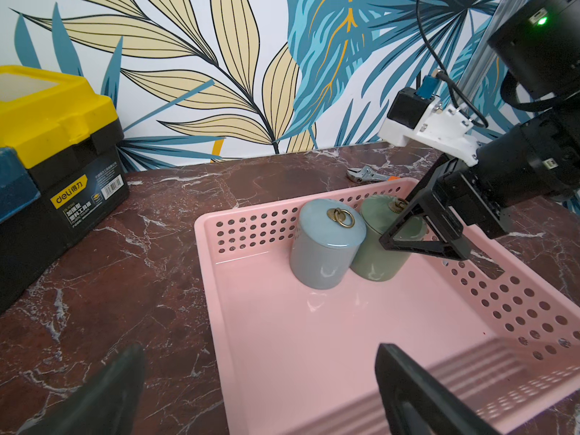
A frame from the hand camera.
Poking the basket seen at x=500, y=337 so it moves away from the image's vertical centre line: right or left side?
left

If the blue-grey tea canister seen at x=331, y=233 slid a bit leftward in the camera's view, would the room between it and the gripper become smaller or larger?
smaller

Seen from the wrist camera, should the robot steer its gripper right or left to retreat from the yellow-green canister seen at x=377, y=263?
left

